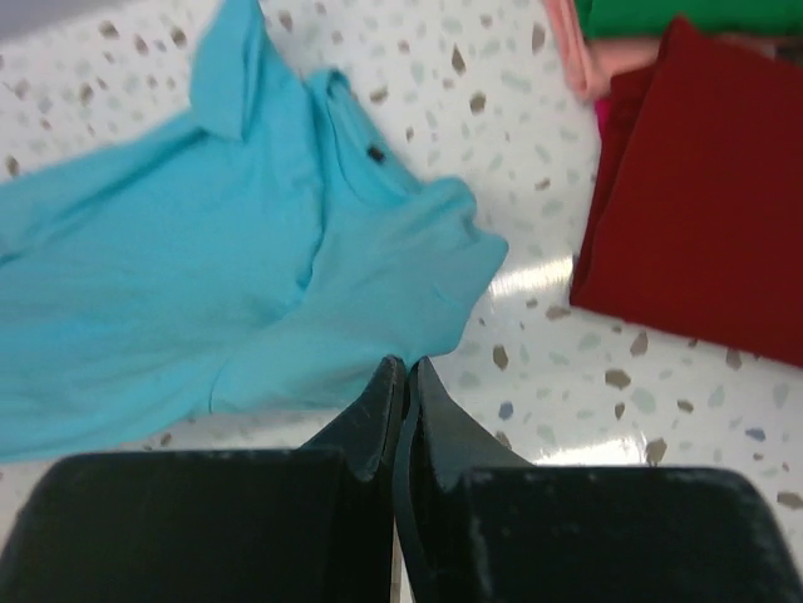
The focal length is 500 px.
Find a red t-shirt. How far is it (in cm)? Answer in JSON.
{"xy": [703, 201], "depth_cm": 36.1}
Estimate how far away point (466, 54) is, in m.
0.45
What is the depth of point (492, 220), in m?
0.43
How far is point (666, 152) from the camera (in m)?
0.36
